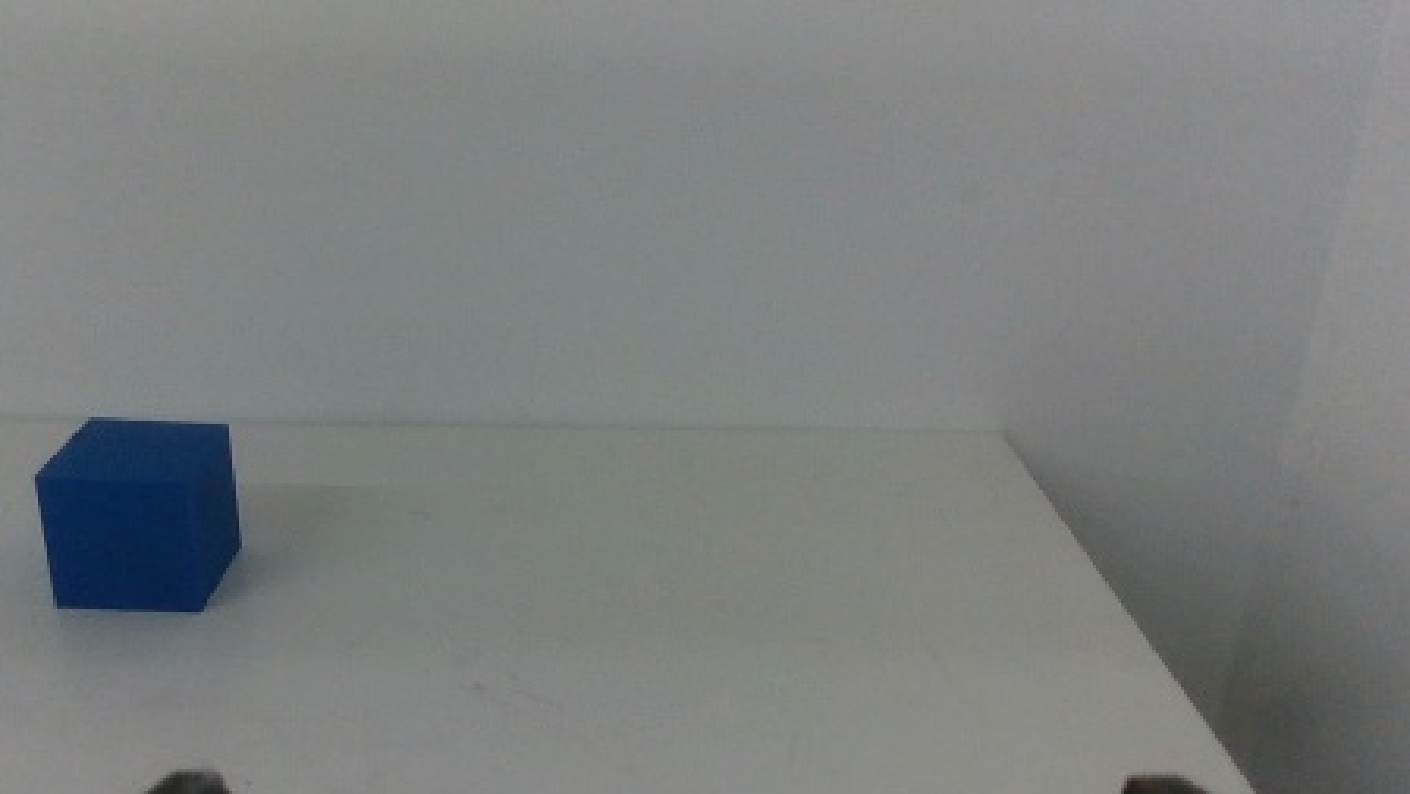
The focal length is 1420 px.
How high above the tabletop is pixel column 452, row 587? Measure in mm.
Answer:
roughly 0 mm
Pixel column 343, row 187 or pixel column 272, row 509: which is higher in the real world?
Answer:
pixel column 343, row 187
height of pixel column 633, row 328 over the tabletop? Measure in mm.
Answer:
roughly 47 mm
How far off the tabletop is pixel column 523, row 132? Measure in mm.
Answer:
roughly 135 mm
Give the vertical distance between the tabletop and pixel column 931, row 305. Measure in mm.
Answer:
roughly 60 mm
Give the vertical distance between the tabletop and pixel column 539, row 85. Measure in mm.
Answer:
roughly 154 mm
